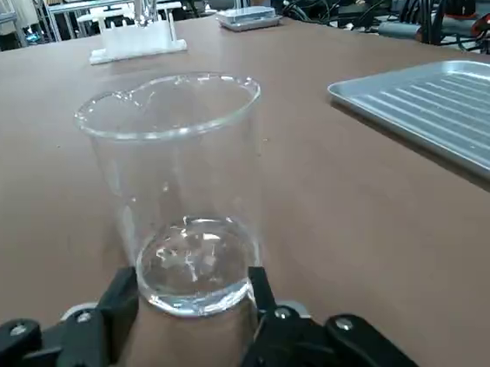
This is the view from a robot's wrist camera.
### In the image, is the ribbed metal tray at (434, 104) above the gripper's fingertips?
Yes.

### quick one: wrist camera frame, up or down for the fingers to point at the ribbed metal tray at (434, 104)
Looks like up.

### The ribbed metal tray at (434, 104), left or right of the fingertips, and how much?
About 0.230 metres to the right.

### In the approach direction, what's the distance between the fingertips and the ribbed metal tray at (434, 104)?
Roughly 0.192 metres.

